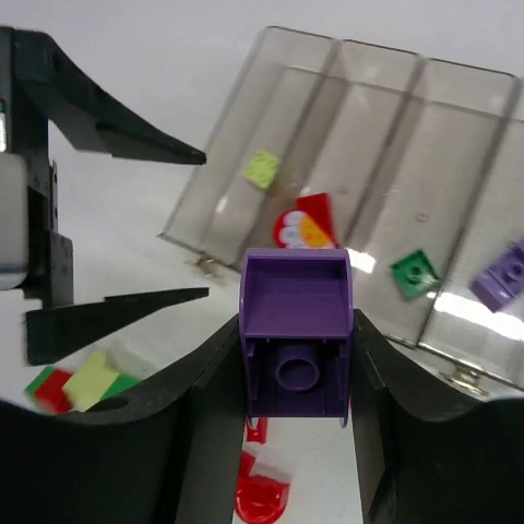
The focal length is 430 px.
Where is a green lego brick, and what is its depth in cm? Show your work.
Pixel: (416, 277)
Opposite edges: (397, 284), (432, 265)
Span in the image = √((432 − 397)² + (284 − 265)²) = 40 px
Physical span ≈ 3.3 cm
Depth = focal length × physical span ÷ span in the image = 430 × 3.3 ÷ 40 = 35.5 cm
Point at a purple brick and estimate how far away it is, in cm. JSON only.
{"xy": [505, 278], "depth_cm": 34.0}
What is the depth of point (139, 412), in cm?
6.7
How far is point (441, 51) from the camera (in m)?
0.41
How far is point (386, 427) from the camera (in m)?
0.07
